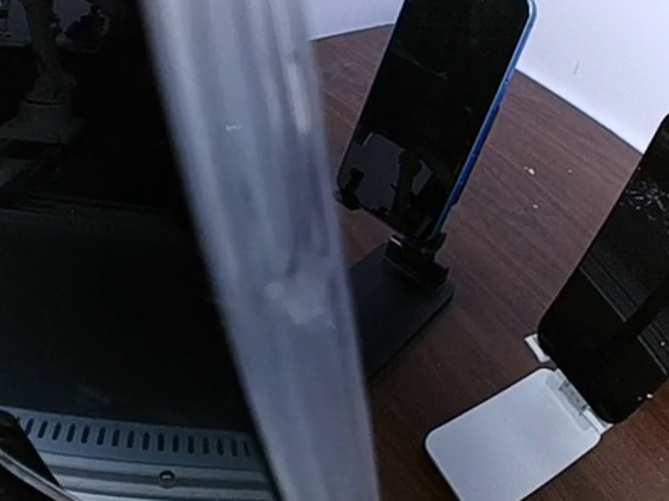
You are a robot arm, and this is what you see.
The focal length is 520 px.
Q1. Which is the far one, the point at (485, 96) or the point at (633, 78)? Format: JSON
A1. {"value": "point at (633, 78)"}

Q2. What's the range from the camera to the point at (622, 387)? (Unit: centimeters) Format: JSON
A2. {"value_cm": 21.7}

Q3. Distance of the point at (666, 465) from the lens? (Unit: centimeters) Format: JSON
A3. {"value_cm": 28.3}

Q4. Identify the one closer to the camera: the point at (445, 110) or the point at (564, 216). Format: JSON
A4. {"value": "point at (445, 110)"}

